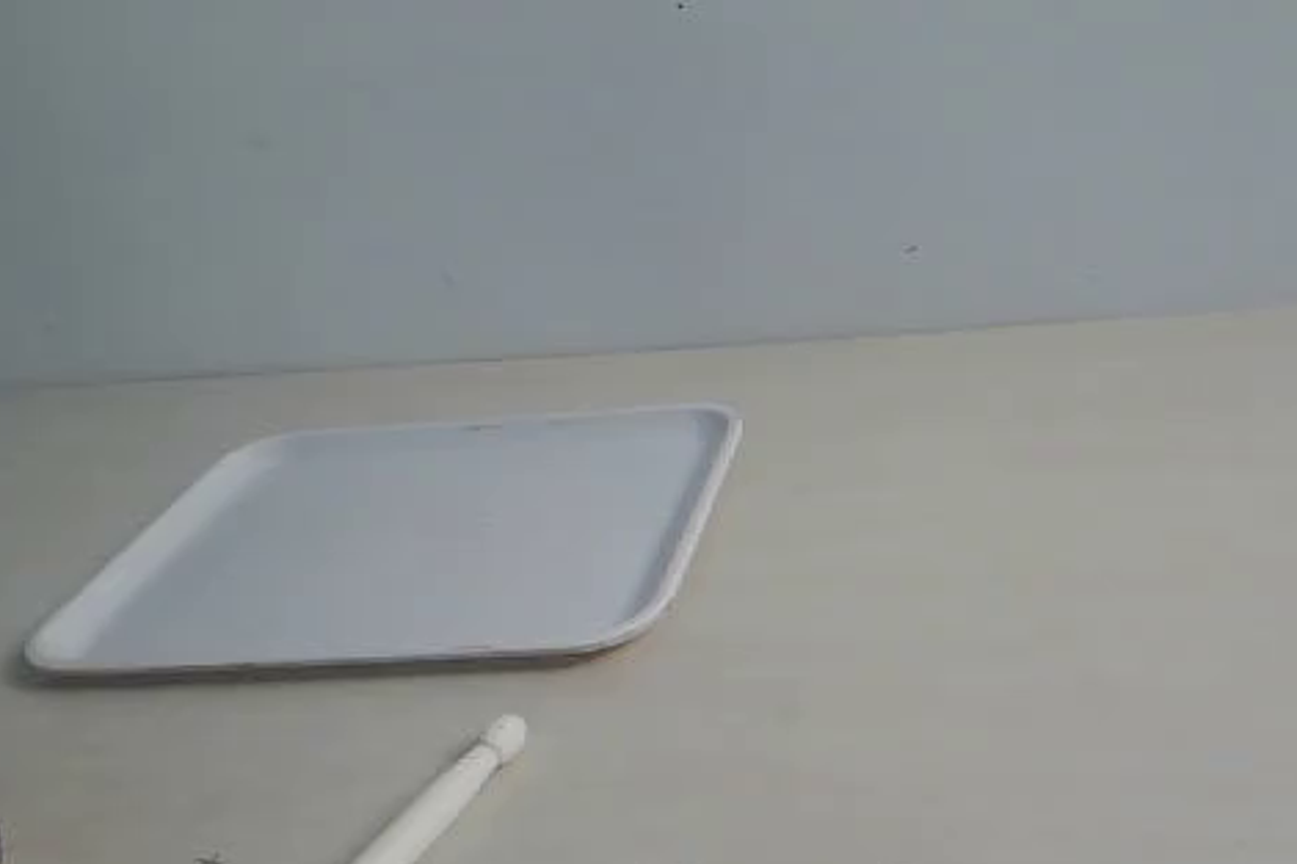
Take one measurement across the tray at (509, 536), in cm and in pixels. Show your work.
Real size ≈ 26.7 cm
Edges: (106, 567), (703, 526)
Size in the image = √((703 − 106)² + (567 − 526)²) = 598 px
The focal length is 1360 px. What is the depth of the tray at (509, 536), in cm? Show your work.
Depth = focal length × real size / size in the image = 1360 × 26.7 / 598 = 60.7 cm
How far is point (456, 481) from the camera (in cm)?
62.6
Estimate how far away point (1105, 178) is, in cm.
64.4
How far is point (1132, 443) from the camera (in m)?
0.572
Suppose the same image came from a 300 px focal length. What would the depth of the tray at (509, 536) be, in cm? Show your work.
Depth = focal length × real size / size in the image = 300 × 26.7 / 598 = 13.4 cm
